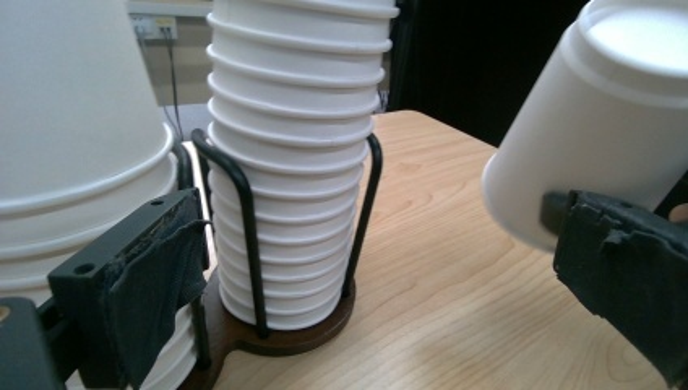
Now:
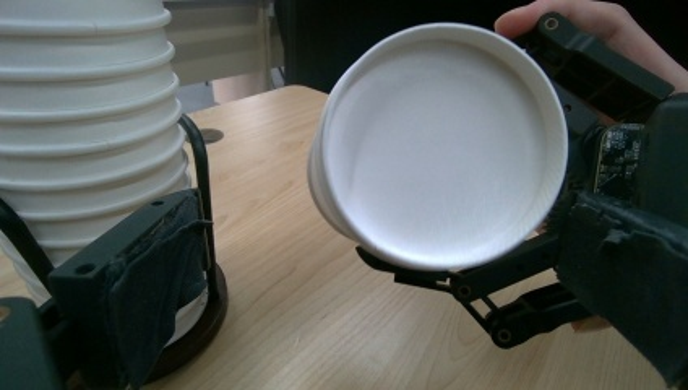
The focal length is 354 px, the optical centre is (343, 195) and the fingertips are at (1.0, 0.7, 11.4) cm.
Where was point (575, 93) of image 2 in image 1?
out of view
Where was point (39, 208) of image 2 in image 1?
[267, 186]
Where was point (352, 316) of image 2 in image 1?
[478, 340]
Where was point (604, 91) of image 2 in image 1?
out of view
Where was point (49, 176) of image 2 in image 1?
[283, 161]
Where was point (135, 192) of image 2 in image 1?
[331, 186]
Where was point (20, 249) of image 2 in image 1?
[244, 215]
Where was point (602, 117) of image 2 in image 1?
out of view
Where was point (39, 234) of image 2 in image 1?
[258, 207]
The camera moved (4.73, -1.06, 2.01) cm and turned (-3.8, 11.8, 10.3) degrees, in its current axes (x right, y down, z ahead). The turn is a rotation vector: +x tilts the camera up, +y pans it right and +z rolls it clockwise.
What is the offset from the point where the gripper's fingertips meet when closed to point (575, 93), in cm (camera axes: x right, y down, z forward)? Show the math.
In image 1: out of view, so can't triangulate
Depth ≈ 14.4 cm
Right of the camera = (x - centre x) × depth / focal length = (575 - 343) × 14.4 / 354 = 9.4 cm
Down from the camera = (y - centre y) × depth / focal length = (93 - 195) × 14.4 / 354 = -4.1 cm
From the fingertips = (right, down, depth) - fingertips = (9.4, -4.1, 14.4) - (1.0, 0.7, 11.4) = (8.4, -4.8, 3.0) cm
Between the fingers? no
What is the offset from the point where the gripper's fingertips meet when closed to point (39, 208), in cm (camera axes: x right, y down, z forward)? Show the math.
In image 1: (267, 186)
Lens distortion: small
Without the rotation = (267, 186) rotated by (3.8, -11.8, -10.3) degrees = (183, 183)
Disparity in x = 183 - 39 = 144 px
Pixels from centre = 183 - 343 = -160 px
Depth = (focal length × move right - pixels from centre × move ahead) / disparity = (354 × 4.73 - (-160) × 2.01) / 144 = (1674.42 - (-321.6)) / 144 = 1996.02 / 144 = 13.9 cm
Right of the camera ≈ -12.1 cm
Down from the camera ≈ 0.5 cm
From the fingertips = (right, down, depth) - fingertips = (-12.1, 0.5, 13.9) - (1.0, 0.7, 11.4) = (-13.1, -0.2, 2.5) cm
Between the fingers? no
